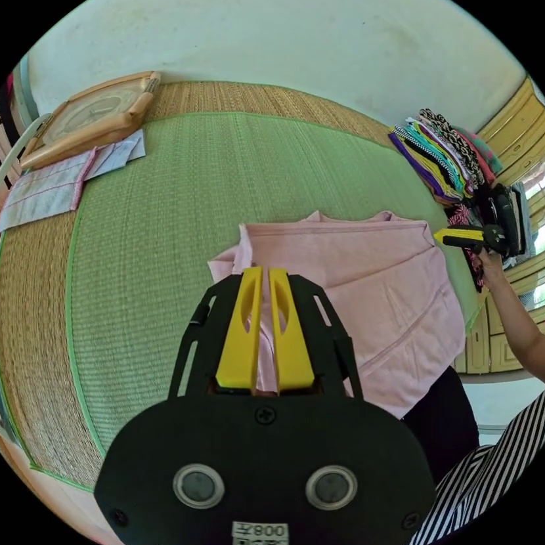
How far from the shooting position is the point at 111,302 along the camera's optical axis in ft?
0.902

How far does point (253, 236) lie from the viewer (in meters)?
0.393

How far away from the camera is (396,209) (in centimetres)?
63.5

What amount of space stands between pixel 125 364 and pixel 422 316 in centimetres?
80.2

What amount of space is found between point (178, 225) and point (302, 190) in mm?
348

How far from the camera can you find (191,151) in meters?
0.439

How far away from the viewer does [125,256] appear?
1.016 feet

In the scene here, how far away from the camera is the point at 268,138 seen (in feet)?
1.770

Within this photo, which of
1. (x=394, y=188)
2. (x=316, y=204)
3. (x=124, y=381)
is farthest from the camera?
(x=394, y=188)

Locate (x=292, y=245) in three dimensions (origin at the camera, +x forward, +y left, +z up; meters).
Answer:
(0.415, -0.046, 0.061)

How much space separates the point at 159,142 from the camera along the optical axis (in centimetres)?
42.0

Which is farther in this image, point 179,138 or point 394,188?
point 394,188

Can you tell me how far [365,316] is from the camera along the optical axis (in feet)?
1.348

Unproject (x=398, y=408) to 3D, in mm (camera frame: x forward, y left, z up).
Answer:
(345, -346, -365)

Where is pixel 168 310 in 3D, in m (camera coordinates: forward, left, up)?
(0.310, 0.196, -0.071)

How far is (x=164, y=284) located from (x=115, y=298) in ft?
0.358

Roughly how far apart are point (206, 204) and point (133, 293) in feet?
0.833

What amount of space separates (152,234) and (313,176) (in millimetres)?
488

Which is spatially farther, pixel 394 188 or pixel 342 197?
pixel 394 188

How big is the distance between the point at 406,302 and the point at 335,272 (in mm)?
280

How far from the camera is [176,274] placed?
1.099ft

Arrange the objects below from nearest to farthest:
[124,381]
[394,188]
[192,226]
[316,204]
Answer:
[124,381] < [192,226] < [316,204] < [394,188]
